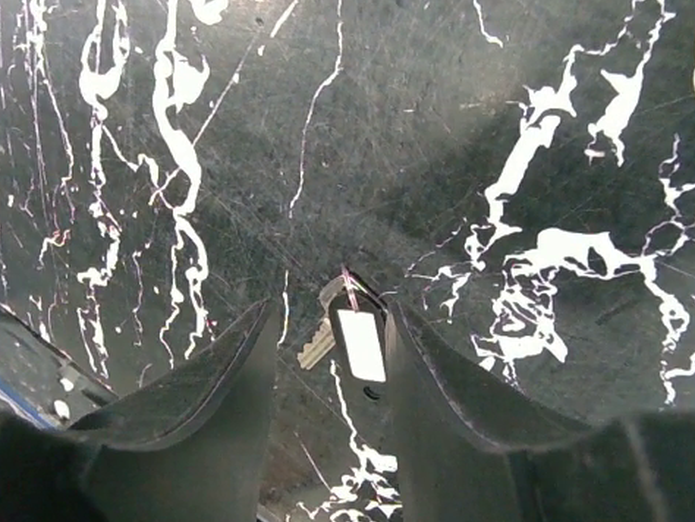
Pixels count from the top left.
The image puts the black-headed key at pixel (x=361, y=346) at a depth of 20 centimeters.
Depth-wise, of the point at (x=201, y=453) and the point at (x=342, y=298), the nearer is the point at (x=201, y=453).
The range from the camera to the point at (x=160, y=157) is 22 centimeters.
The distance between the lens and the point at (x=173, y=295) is 25 centimeters.
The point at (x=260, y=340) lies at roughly 12 centimeters from the camera.
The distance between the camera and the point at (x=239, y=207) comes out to 21 centimeters.
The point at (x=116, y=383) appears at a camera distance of 32 centimeters.
